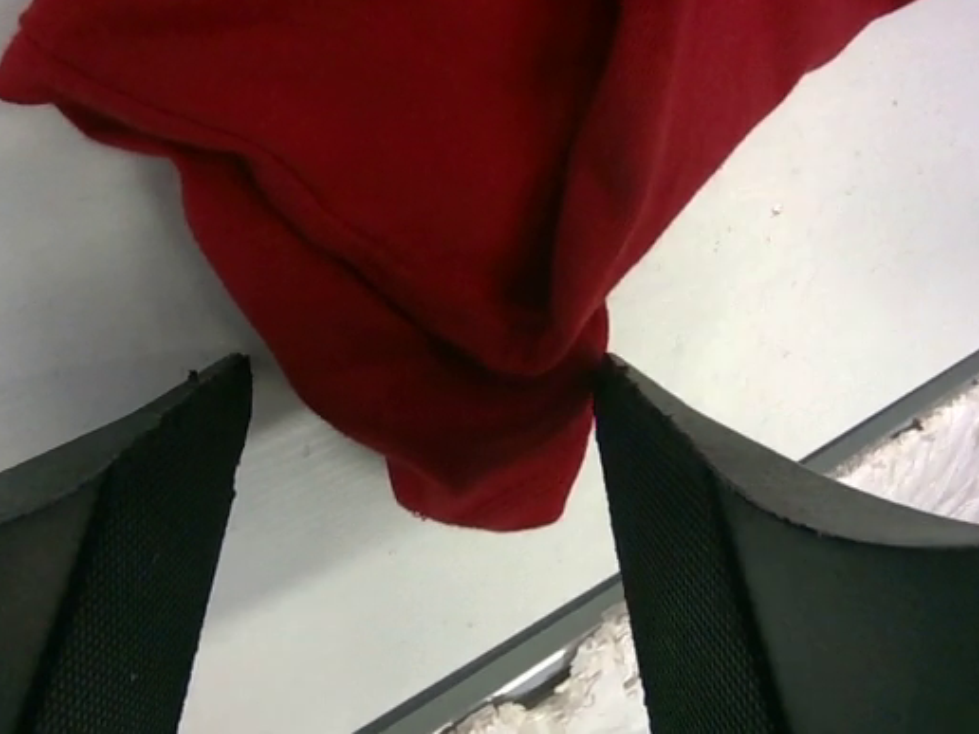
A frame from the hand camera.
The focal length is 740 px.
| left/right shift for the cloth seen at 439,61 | 0.6 cm right. |
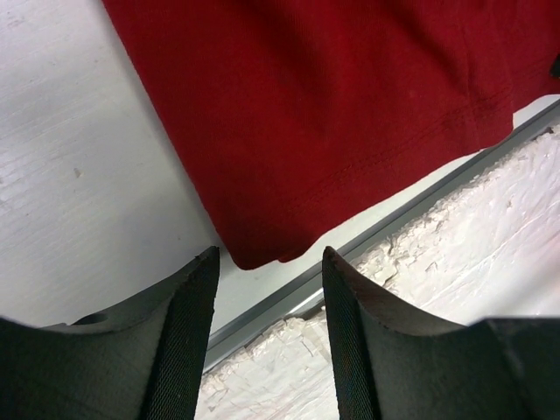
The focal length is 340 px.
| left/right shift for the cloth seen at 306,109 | 1.6 cm right. |
